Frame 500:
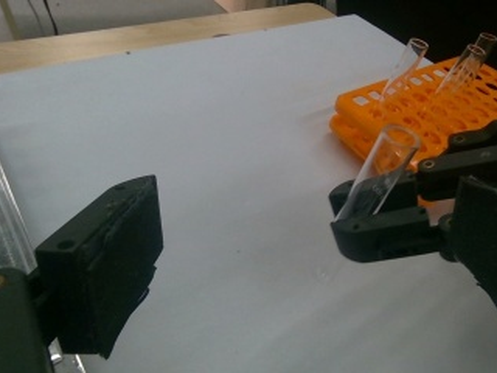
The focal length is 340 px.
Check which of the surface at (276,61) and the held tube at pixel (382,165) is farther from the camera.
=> surface at (276,61)
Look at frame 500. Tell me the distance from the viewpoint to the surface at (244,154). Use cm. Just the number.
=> 31.3
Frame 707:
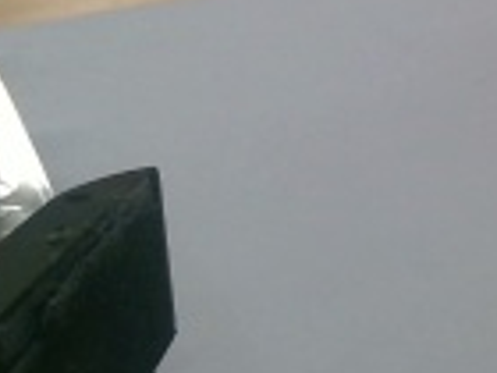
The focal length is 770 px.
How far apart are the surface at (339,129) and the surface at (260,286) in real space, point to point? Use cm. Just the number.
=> 10.0
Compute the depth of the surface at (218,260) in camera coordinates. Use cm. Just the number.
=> 30.3
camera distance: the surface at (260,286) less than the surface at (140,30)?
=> yes
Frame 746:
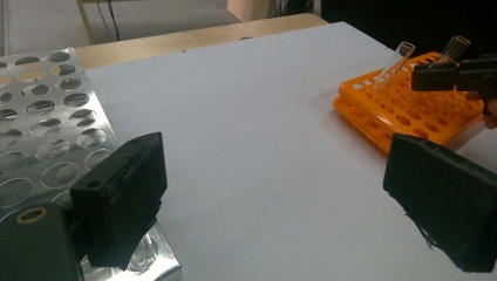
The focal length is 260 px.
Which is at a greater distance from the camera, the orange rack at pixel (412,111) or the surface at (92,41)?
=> surface at (92,41)
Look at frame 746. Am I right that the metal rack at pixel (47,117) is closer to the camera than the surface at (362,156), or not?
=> yes
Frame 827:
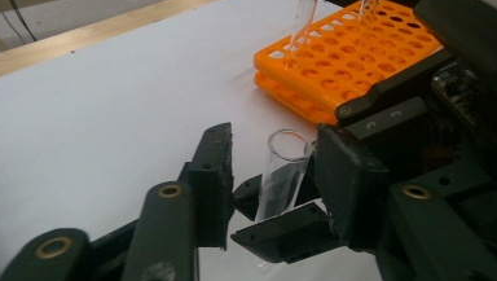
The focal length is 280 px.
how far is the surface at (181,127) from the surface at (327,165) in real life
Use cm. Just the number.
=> 21.4
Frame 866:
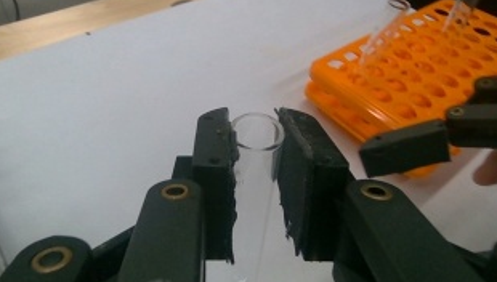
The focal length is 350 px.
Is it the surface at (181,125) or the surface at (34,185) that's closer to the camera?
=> surface at (34,185)
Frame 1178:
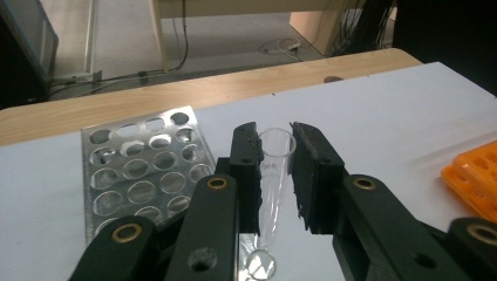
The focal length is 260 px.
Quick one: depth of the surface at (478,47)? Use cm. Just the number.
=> 93.2
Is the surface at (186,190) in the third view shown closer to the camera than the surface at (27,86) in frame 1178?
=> yes
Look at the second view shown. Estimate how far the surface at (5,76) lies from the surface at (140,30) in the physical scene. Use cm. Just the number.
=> 6.9
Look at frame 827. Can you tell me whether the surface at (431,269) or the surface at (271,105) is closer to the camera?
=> surface at (431,269)
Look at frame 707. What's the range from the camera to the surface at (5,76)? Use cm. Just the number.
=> 38.1
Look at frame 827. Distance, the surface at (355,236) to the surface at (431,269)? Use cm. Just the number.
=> 2.9
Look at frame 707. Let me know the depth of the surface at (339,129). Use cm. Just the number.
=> 36.1
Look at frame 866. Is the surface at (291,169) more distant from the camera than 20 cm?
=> no
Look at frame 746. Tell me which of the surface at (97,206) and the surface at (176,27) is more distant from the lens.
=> surface at (176,27)
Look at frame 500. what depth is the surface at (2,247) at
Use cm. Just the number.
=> 15.1
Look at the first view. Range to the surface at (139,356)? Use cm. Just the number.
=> 19.5
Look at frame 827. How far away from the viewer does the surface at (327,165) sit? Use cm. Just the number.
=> 9.1
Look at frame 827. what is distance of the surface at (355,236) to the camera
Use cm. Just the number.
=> 7.7
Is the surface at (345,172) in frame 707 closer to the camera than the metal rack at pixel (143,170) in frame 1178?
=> no
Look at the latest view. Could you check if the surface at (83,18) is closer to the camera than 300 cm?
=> yes
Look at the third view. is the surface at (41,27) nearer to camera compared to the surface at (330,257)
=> no
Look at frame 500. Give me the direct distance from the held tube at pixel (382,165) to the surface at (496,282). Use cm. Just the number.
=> 7.1
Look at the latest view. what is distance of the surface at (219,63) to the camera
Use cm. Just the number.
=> 169.1
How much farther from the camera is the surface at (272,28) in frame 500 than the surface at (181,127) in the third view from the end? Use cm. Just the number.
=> 20.9
